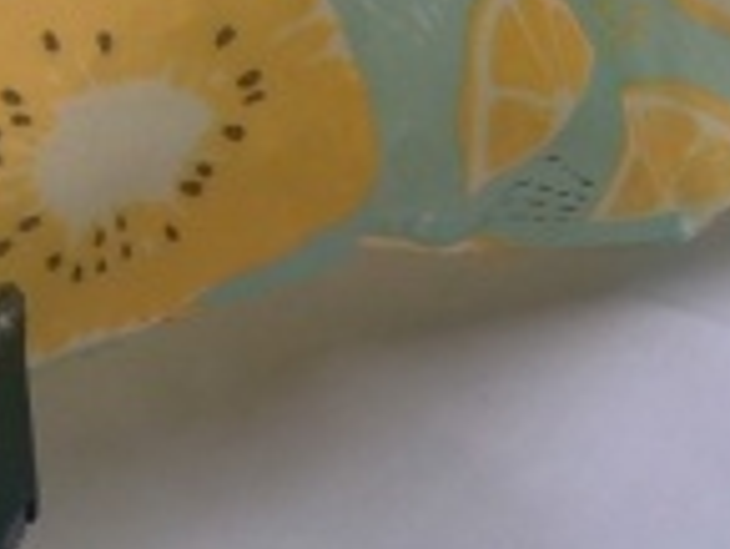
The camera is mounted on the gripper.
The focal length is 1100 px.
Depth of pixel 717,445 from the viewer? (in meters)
about 0.163 m
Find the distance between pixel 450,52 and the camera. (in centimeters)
about 13.6 cm
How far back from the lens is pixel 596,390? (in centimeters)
about 16.8 cm
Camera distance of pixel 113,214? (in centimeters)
about 12.0 cm
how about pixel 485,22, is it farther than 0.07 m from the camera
yes
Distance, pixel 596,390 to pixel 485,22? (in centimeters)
about 6.1 cm
